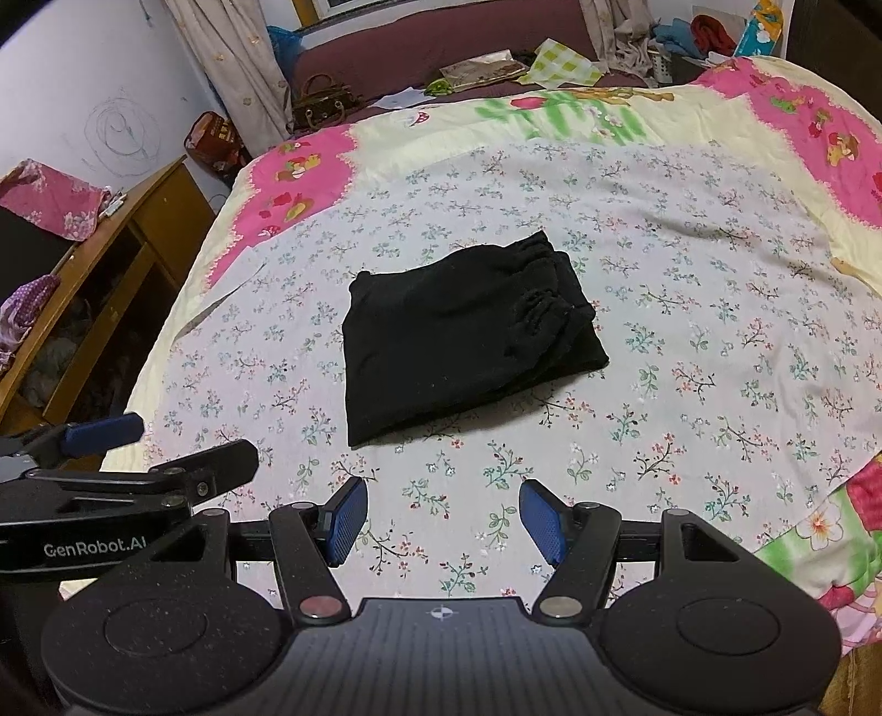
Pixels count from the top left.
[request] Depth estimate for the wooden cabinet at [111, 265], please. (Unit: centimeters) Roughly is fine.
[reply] Approximately 83 cm.
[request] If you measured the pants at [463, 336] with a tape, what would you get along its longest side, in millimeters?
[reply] Approximately 261 mm.
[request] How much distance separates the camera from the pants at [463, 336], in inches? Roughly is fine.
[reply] Approximately 16 in.
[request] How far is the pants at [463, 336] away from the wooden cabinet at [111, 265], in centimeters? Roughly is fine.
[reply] Approximately 109 cm.
